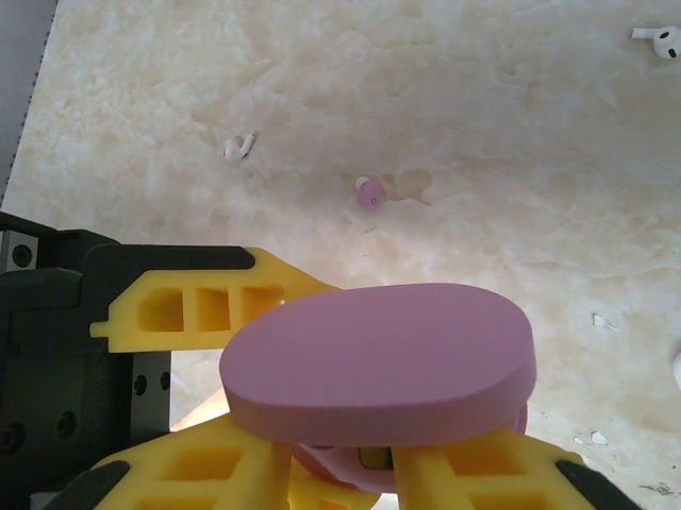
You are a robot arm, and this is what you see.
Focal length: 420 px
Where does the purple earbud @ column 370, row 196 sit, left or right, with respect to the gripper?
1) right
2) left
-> 1
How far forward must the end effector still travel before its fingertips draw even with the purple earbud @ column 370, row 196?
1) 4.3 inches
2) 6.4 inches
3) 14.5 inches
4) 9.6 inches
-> 4
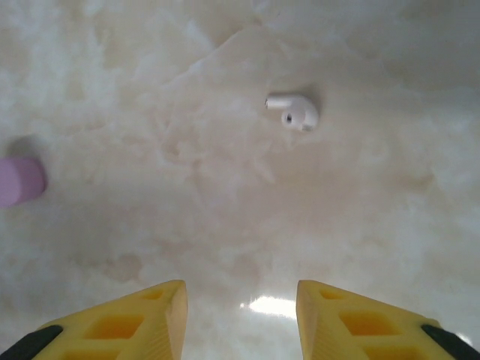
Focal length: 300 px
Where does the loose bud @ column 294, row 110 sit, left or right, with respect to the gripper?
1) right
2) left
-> 1
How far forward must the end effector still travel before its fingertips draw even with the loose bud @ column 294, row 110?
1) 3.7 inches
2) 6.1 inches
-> 1
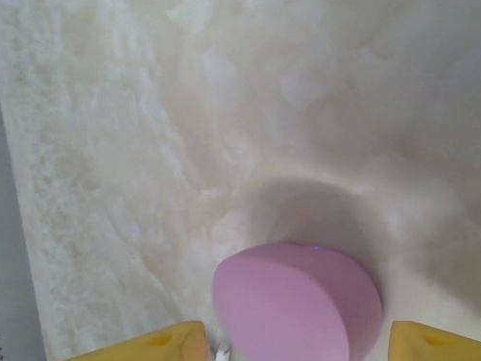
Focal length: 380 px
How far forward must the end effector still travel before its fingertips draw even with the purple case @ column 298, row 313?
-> 0.6 inches
